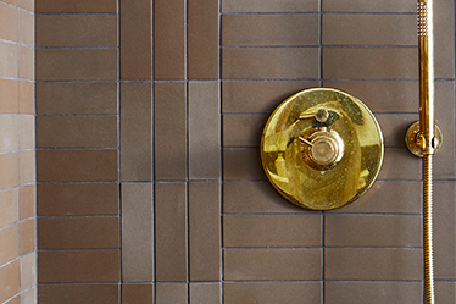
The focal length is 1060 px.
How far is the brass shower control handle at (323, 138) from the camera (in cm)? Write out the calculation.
Opposite edges: (321, 105), (321, 170)
Physical size ≈ 10.7 cm
Apparent size = 170 − 105 = 65 px
Distance from the camera = focal length × physical size / apparent size = 1060 × 10.7 / 65 = 174.5 cm
